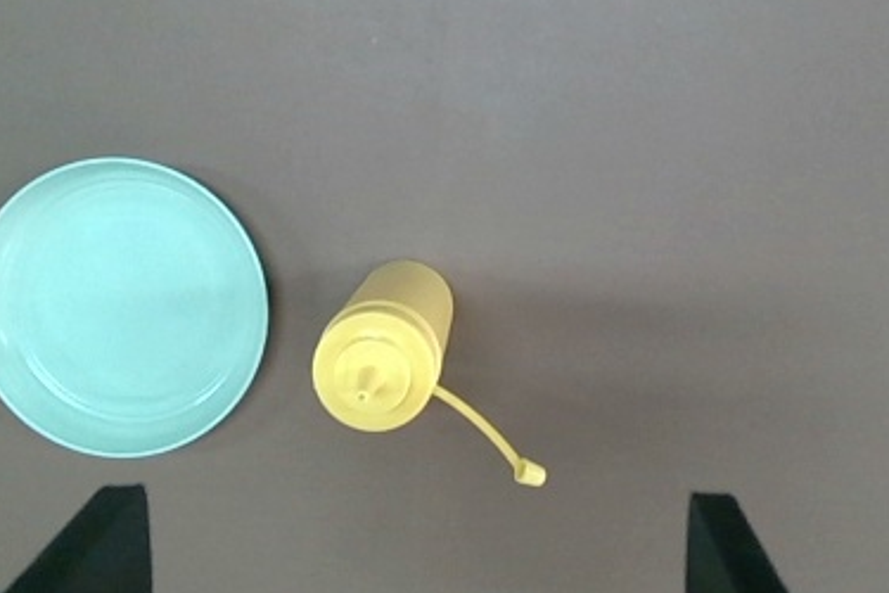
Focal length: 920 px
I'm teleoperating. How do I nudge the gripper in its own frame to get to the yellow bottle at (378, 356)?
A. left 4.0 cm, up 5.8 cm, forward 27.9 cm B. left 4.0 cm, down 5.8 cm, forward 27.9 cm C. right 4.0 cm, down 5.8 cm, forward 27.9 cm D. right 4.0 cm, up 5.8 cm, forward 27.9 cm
B
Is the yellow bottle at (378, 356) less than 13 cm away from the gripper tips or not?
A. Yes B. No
B
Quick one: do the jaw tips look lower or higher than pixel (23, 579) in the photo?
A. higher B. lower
A
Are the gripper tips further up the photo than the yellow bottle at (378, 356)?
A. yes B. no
B
